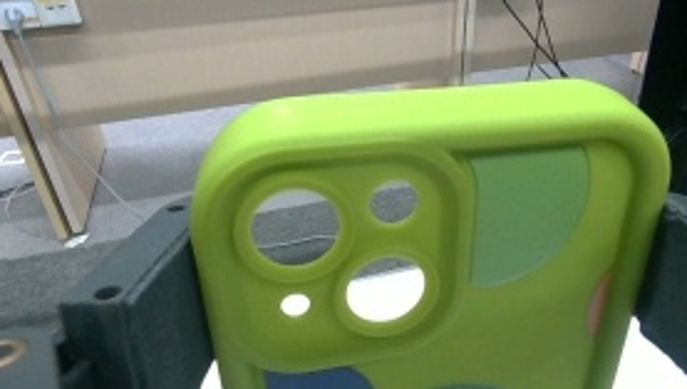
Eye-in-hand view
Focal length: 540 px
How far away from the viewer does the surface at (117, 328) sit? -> 68 millimetres
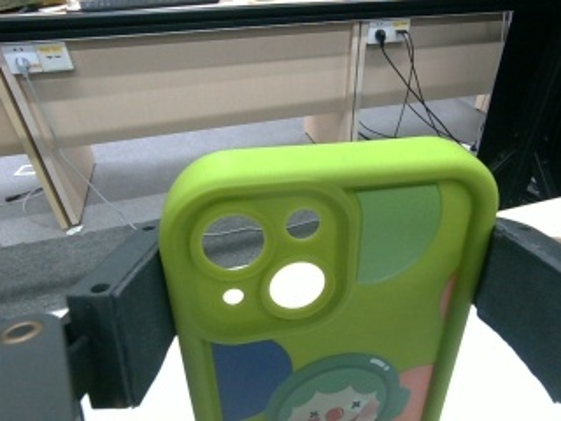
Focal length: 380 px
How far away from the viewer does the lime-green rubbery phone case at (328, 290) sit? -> 88 millimetres
